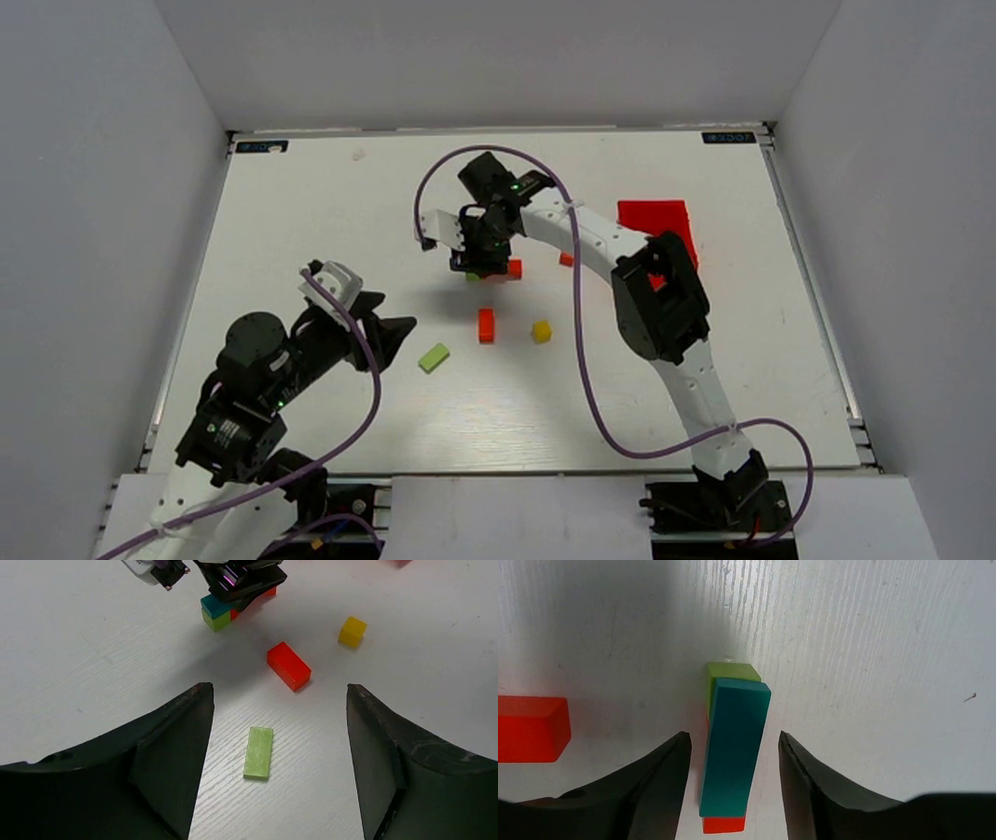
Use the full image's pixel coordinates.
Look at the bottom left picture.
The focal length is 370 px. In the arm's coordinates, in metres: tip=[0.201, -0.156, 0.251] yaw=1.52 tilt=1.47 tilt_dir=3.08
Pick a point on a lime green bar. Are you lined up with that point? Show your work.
Lime green bar: at (258, 752)
Going straight down, the gripper lands at: (258, 805)
Error right in the picture ≈ -0.003 m
Error up in the picture ≈ 0.048 m
Picture right, in the arm's axes = (cos(yaw), sin(yaw)) = (cos(1.52), sin(1.52)) = (0.051, 0.999)
Picture up, in the arm's axes = (-sin(yaw), cos(yaw)) = (-0.999, 0.051)
Move = error right × picture right + error up × picture up = -0.003 × (0.051, 0.999) + 0.048 × (-0.999, 0.051) = (-0.048, -0.001) m
New position = tip + move = (0.201, -0.156) + (-0.048, -0.001) = (0.153, -0.157) m
Distance to move = √((-0.048)² + (-0.001)²) = 0.048 m
Lined up (within 0.02 m)? 0.048 ≥ 0.02, so no
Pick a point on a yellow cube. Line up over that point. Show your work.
Yellow cube: at (352, 631)
Going straight down, the gripper lands at: (258, 805)
Error right in the picture ≈ 0.099 m
Error up in the picture ≈ 0.194 m
Picture right, in the arm's axes = (cos(yaw), sin(yaw)) = (cos(1.52), sin(1.52)) = (0.051, 0.999)
Picture up, in the arm's axes = (-sin(yaw), cos(yaw)) = (-0.999, 0.051)
Move = error right × picture right + error up × picture up = 0.099 × (0.051, 0.999) + 0.194 × (-0.999, 0.051) = (-0.189, 0.109) m
New position = tip + move = (0.201, -0.156) + (-0.189, 0.109) = (0.012, -0.047) m
Distance to move = √((-0.189)² + 0.109²) = 0.218 m
Lined up to begin with (within 0.02 m)? 0.218 ≥ 0.02, so no
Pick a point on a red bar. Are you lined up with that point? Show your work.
Red bar: at (289, 665)
Going straight down, the gripper lands at: (258, 805)
Error right in the picture ≈ 0.025 m
Error up in the picture ≈ 0.142 m
Picture right, in the arm's axes = (cos(yaw), sin(yaw)) = (cos(1.52), sin(1.52)) = (0.051, 0.999)
Picture up, in the arm's axes = (-sin(yaw), cos(yaw)) = (-0.999, 0.051)
Move = error right × picture right + error up × picture up = 0.025 × (0.051, 0.999) + 0.142 × (-0.999, 0.051) = (-0.141, 0.032) m
New position = tip + move = (0.201, -0.156) + (-0.141, 0.032) = (0.060, -0.124) m
Distance to move = √((-0.141)² + 0.032²) = 0.145 m
Lined up (within 0.02 m)? 0.145 ≥ 0.02, so no
